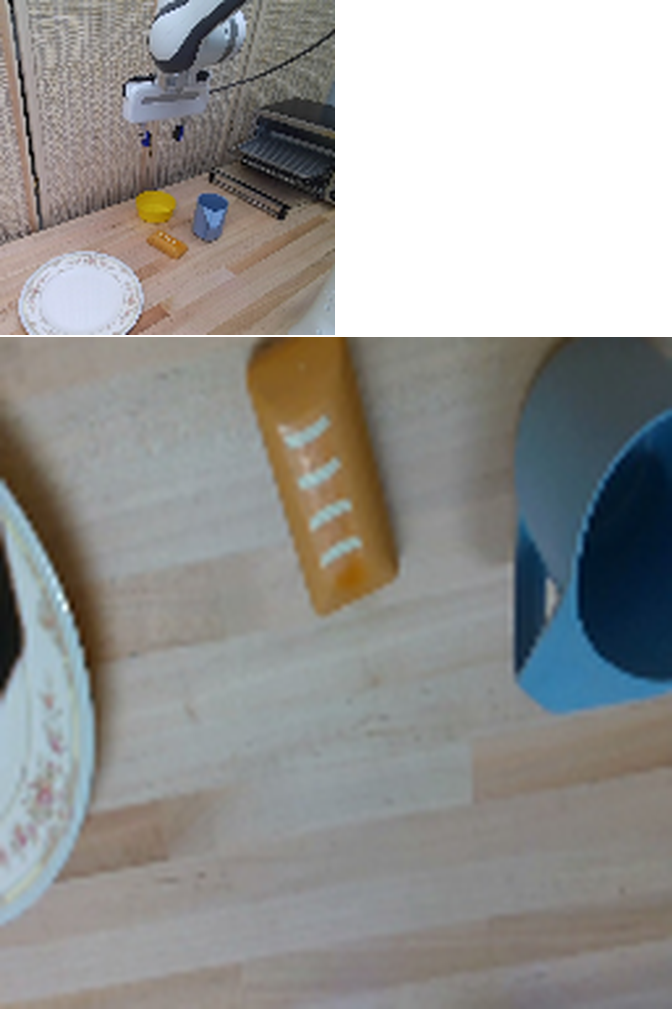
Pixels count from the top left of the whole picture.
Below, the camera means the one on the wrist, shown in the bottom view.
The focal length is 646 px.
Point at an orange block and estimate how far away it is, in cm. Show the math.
Location: (327, 481)
Endpoints: (282, 480), (368, 457)
Size in the image = √((368 - 282)² + (480 - 457)²) = 89 px
True size ≈ 4.0 cm
Distance = focal length × true size / size in the image = 646 × 4.0 / 89 = 29.0 cm
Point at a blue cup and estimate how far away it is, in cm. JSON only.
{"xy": [600, 534], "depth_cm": 31.9}
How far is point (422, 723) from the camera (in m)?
0.368
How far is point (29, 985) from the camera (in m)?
0.441
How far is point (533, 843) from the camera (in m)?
0.398
